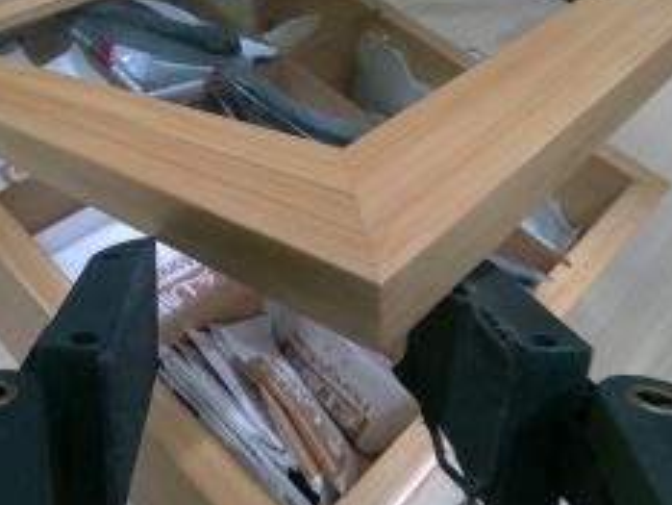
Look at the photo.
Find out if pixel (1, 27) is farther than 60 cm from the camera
No.
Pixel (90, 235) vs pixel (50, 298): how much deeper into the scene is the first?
About 4.5 cm.
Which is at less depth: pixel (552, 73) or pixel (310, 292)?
Pixel (310, 292).
